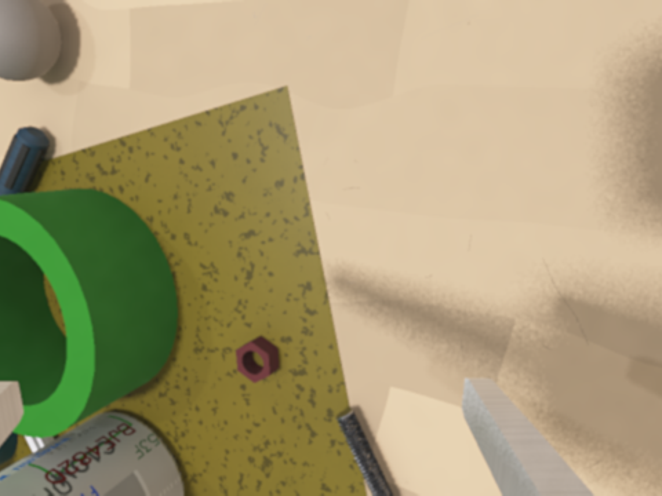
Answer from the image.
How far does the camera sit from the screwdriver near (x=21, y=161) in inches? about 9.3 inches
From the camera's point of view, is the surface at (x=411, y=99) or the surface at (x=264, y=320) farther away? the surface at (x=264, y=320)
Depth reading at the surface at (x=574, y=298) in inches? about 6.5 inches
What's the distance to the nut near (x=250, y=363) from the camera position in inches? about 8.5 inches
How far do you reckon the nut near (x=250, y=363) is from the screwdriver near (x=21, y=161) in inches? about 5.8 inches
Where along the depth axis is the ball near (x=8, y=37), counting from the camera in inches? about 7.9 inches
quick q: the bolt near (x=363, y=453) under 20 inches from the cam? yes
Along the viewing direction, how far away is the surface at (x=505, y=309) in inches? about 6.8 inches
